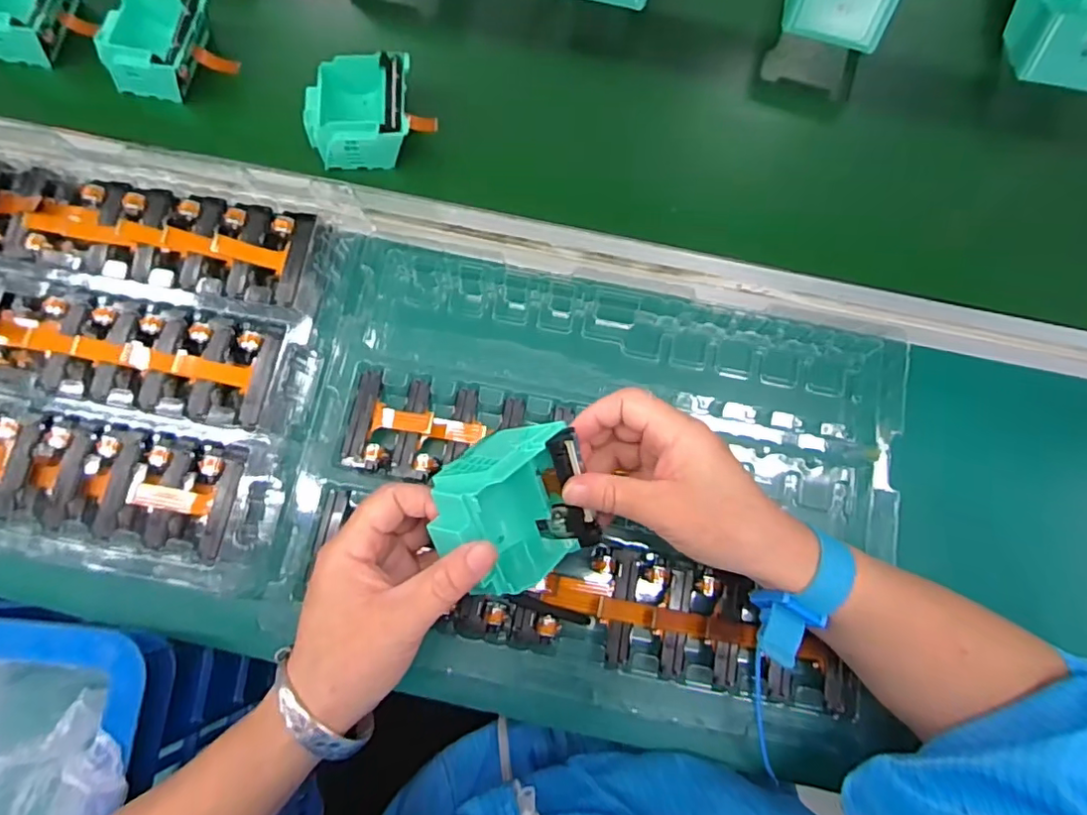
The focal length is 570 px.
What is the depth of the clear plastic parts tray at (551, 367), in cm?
38.6
